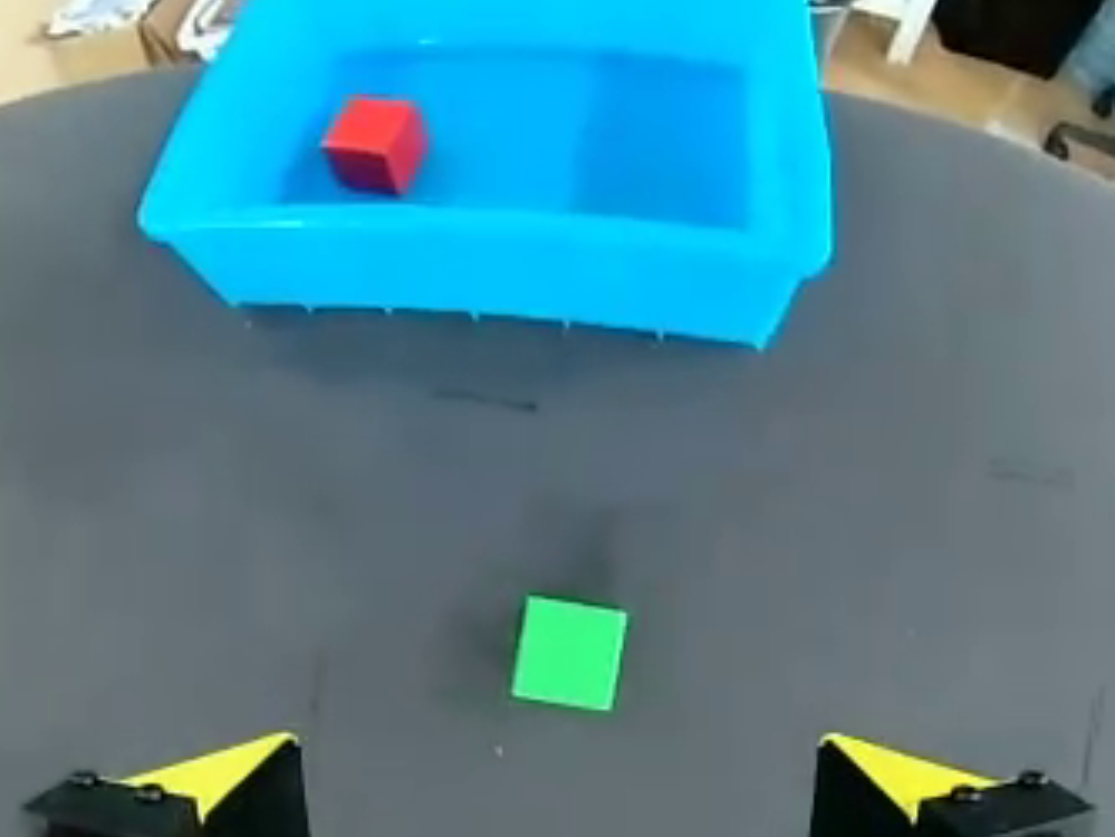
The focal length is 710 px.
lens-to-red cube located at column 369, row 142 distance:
0.239 m.
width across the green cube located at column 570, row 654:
0.030 m.
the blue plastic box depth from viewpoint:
0.219 m.
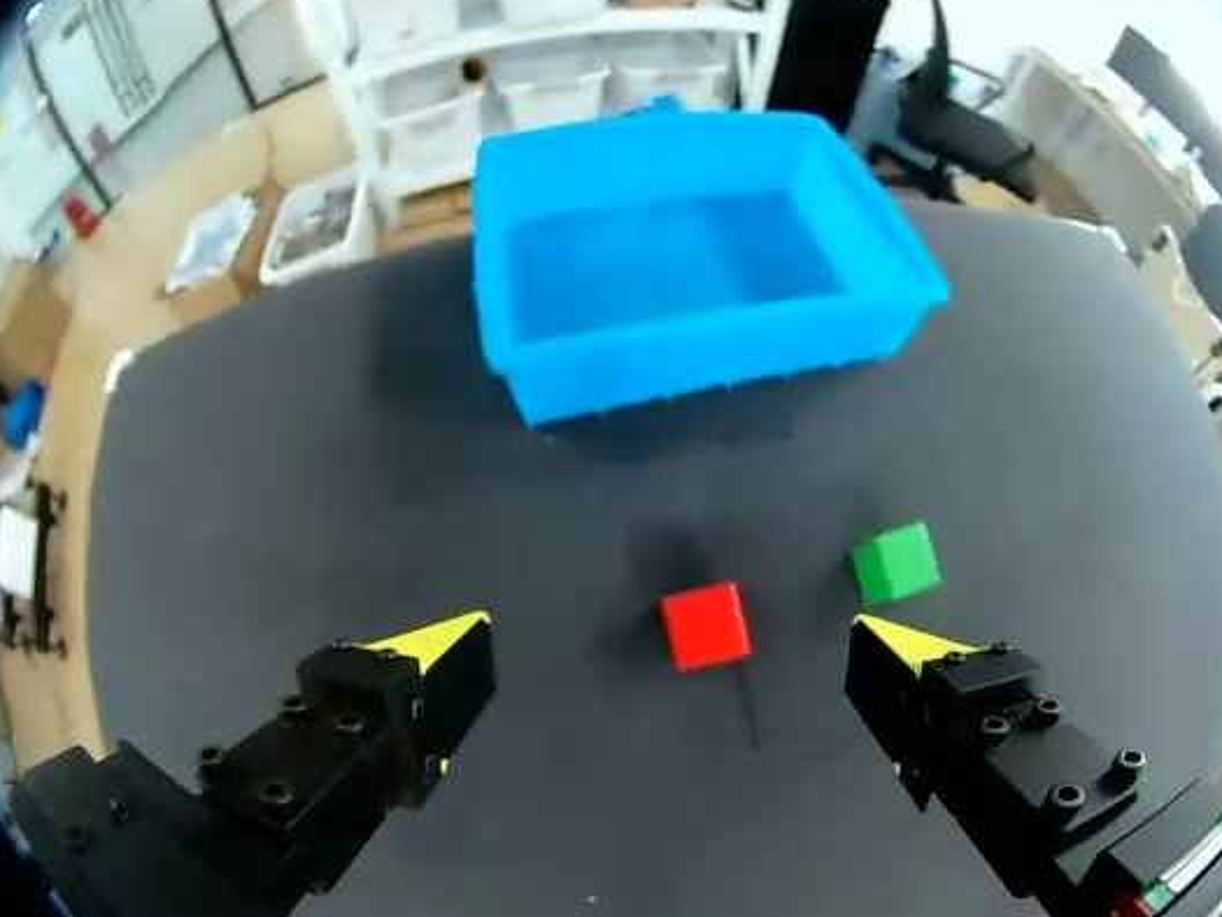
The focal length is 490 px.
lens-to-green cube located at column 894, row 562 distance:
0.205 m.
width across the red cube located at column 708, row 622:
0.033 m.
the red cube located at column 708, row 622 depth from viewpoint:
0.188 m.
